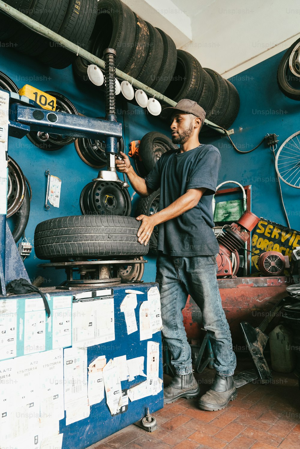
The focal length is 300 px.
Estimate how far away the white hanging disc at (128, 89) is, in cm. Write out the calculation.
Opposite edges: (124, 80), (130, 100)
Physical span ≈ 19.4 cm
Apparent span = sqrt((130 - 124)^2 + (100 - 80)^2) = 21 px
Distance from the camera = focal length * physical span / apparent span = 300 * 19.4 / 21 = 277.1 cm
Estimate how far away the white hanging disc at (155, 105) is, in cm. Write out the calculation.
Opposite edges: (154, 98), (154, 115)
Physical span ≈ 18.2 cm
Apparent span = 115 - 98 = 17 px
Distance from the camera = focal length * physical span / apparent span = 300 * 18.2 / 17 = 321.2 cm
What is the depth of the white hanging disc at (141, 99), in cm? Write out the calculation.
Opposite edges: (138, 89), (145, 107)
Physical span ≈ 19.6 cm
Apparent span = sqrt((145 - 138)^2 + (107 - 89)^2) = 19 px
Distance from the camera = focal length * physical span / apparent span = 300 * 19.6 / 19 = 309.5 cm
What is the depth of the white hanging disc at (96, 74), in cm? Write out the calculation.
Opposite edges: (90, 64), (100, 85)
Physical span ≈ 20.3 cm
Apparent span = sqrt((100 - 90)^2 + (85 - 64)^2) = 23 px
Distance from the camera = focal length * physical span / apparent span = 300 * 20.3 / 23 = 264.8 cm
